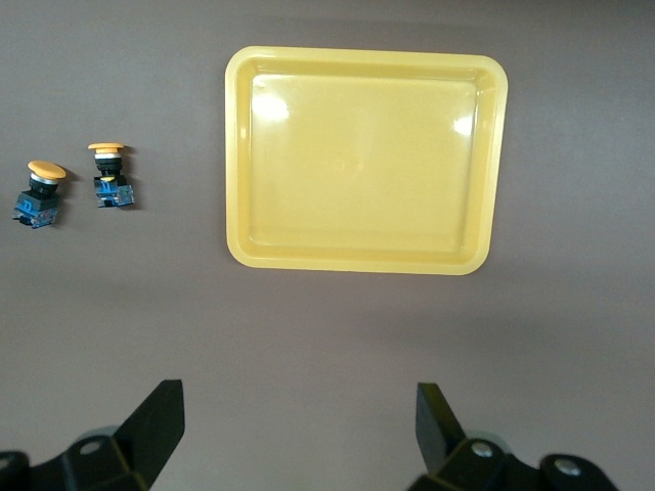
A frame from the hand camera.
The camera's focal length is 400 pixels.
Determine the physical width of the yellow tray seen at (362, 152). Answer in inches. 13.1 in
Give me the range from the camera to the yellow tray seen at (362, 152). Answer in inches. 19.9 in
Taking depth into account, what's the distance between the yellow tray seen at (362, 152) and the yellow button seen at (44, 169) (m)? 0.396 m
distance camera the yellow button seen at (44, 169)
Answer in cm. 48.5 cm
